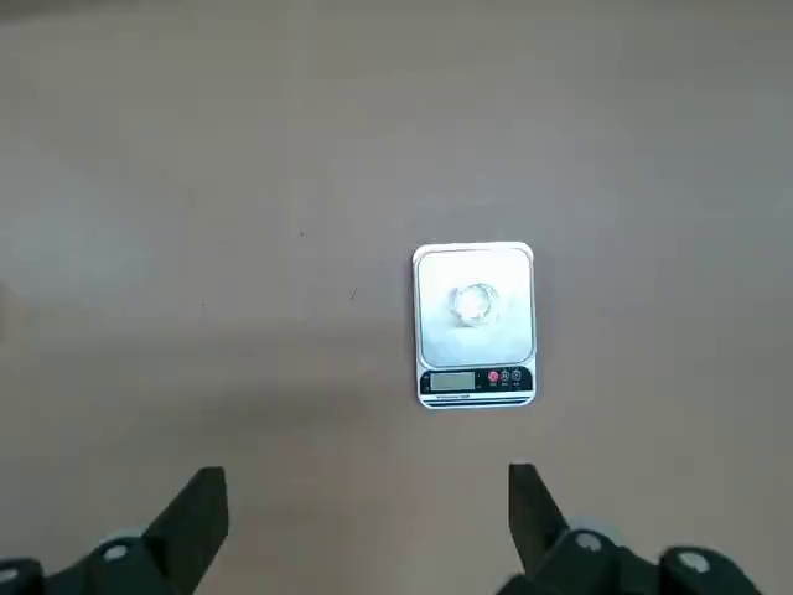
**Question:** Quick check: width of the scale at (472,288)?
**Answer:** 14 centimetres wide.

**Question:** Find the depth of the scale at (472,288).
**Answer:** Looks like 57 centimetres.

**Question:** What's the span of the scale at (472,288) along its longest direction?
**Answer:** I'd put the scale at (472,288) at 20 centimetres.

